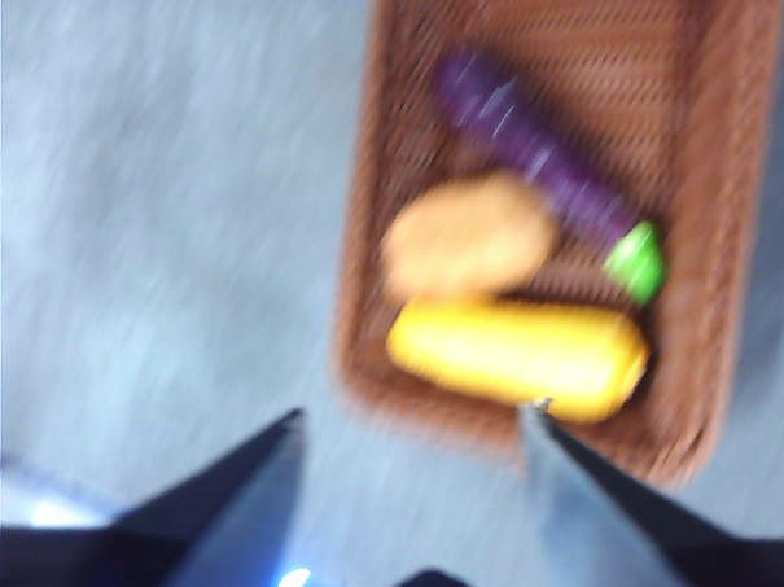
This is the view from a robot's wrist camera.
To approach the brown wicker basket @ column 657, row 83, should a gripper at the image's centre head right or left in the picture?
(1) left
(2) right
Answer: 2
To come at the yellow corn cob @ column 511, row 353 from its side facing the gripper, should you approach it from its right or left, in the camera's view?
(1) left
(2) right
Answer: 1
